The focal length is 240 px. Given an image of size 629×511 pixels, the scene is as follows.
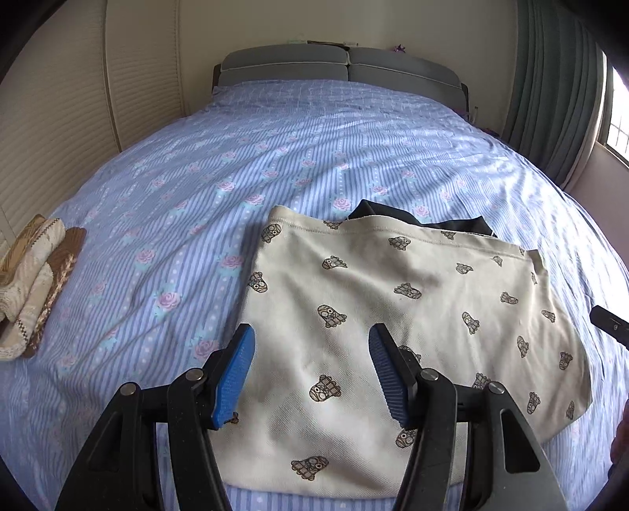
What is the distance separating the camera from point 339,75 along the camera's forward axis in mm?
1229

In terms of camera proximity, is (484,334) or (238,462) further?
(484,334)

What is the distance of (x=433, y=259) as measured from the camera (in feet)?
0.661

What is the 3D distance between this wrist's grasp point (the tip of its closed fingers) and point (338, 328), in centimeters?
4.8

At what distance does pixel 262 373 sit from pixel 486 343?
181 mm

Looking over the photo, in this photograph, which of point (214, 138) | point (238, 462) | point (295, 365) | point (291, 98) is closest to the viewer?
point (238, 462)

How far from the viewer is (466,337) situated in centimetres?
16.3

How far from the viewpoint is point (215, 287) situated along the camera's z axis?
19.8 cm

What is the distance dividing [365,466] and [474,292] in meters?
0.176

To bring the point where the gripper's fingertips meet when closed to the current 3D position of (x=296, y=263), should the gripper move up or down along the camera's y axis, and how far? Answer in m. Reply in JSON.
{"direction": "up", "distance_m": 0.038}

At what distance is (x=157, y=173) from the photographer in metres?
0.367

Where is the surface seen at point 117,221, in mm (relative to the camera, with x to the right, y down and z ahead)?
(-286, -68, 267)

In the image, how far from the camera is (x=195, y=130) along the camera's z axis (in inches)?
22.70

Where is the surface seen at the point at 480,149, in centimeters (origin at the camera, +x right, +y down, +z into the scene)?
(59.9, -41.5, 62.0)

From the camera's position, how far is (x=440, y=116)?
948 millimetres

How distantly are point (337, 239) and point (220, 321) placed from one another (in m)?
0.128

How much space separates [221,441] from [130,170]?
21.84 inches

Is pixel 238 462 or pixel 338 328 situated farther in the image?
pixel 338 328

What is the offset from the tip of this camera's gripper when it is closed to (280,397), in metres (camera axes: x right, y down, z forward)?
(-0.019, 0.046, 0.003)

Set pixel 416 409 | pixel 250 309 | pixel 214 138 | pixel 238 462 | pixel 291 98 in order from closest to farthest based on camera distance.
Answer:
pixel 416 409, pixel 238 462, pixel 250 309, pixel 214 138, pixel 291 98

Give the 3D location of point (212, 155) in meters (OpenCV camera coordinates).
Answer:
(-0.191, -0.216, 0.402)

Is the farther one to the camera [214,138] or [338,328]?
[214,138]

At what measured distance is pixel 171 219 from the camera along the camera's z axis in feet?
0.845

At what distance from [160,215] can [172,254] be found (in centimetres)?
9.3

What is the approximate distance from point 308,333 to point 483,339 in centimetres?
15.1

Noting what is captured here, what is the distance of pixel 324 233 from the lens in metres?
0.233

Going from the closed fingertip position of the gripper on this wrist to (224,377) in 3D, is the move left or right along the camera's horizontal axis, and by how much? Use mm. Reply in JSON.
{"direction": "left", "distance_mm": 31}
